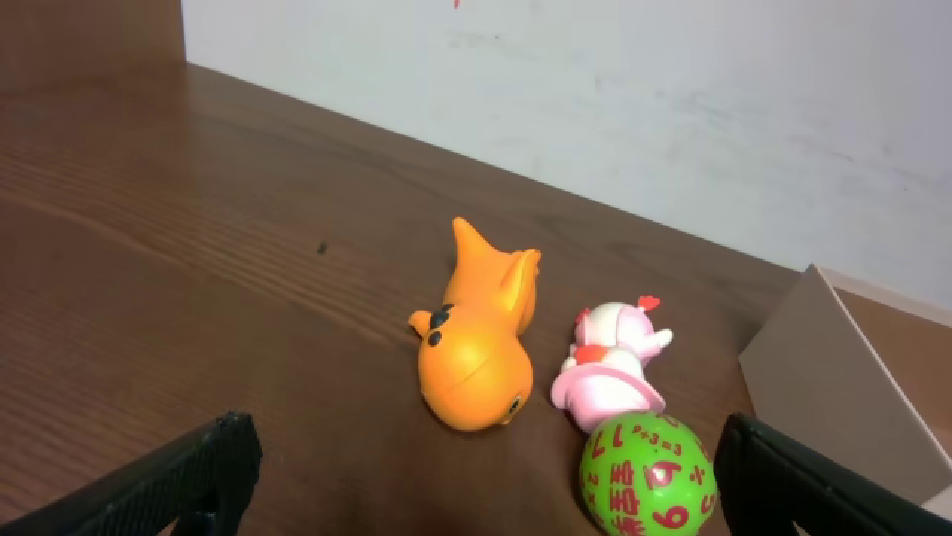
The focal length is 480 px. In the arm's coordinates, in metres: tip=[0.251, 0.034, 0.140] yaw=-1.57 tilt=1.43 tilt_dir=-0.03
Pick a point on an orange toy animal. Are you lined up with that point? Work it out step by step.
Orange toy animal: pixel (473, 359)
Going straight down, the gripper lands: below the image
Gap right in the image ≈ 0.023 m
Gap up in the image ≈ 0.122 m
Image right, in the arm's axes = (cos(yaw), sin(yaw)) = (cos(-1.57), sin(-1.57)) = (0.001, -1.000)
Image up, in the arm's axes = (-sin(yaw), cos(yaw)) = (1.000, 0.001)
Move = gap right * image right + gap up * image up = 0.023 * (0.001, -1.000) + 0.122 * (1.000, 0.001) = (0.122, -0.023) m
New position = tip + move = (0.251, 0.034) + (0.122, -0.023) = (0.373, 0.011) m
Length of the move = sqrt(0.122^2 + (-0.023)^2) = 0.124 m
Lined up (within 0.02 m)? 0.124 >= 0.02, so no
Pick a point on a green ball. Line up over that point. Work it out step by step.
Green ball: pixel (646, 469)
Going straight down, the gripper lands: below the image
Gap right in the image ≈ 0.106 m
Gap up in the image ≈ 0.072 m
Image right, in the arm's axes = (cos(yaw), sin(yaw)) = (cos(-1.57), sin(-1.57)) = (0.001, -1.000)
Image up, in the arm's axes = (-sin(yaw), cos(yaw)) = (1.000, 0.001)
Move = gap right * image right + gap up * image up = 0.106 * (0.001, -1.000) + 0.072 * (1.000, 0.001) = (0.072, -0.106) m
New position = tip + move = (0.251, 0.034) + (0.072, -0.106) = (0.323, -0.072) m
Length of the move = sqrt(0.072^2 + (-0.106)^2) = 0.128 m
Already lined up (within 0.02 m)? 0.128 >= 0.02, so no
